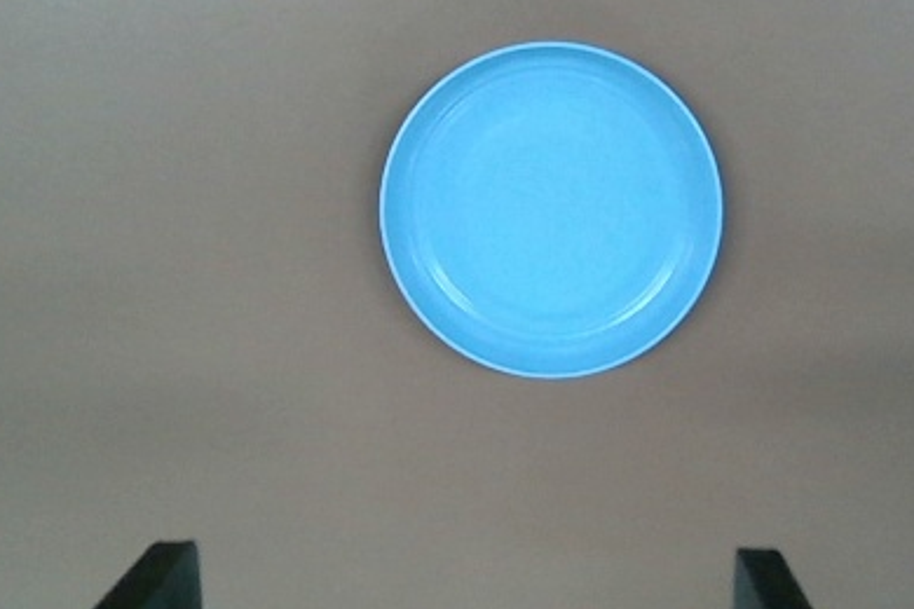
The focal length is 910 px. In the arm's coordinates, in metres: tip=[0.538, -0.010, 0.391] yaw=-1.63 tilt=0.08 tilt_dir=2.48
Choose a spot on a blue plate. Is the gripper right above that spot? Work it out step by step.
Blue plate: pixel (554, 188)
Going straight down, the gripper lands at: (540, 222)
Offset right in the picture ≈ 0.008 m
Offset up in the picture ≈ 0.020 m
Picture right, in the arm's axes = (cos(yaw), sin(yaw)) = (cos(-1.63), sin(-1.63)) = (-0.059, -0.998)
Picture up, in the arm's axes = (-sin(yaw), cos(yaw)) = (0.998, -0.059)
Move = offset right * picture right + offset up * picture up = 0.008 * (-0.059, -0.998) + 0.020 * (0.998, -0.059) = (0.019, -0.009) m
Target = tip + move = (0.538, -0.010) + (0.019, -0.009) = (0.557, -0.019) m
Distance to move = sqrt(0.019^2 + (-0.009)^2) = 0.021 m
Lined up (within 0.02 m)? 0.021 >= 0.02, so no
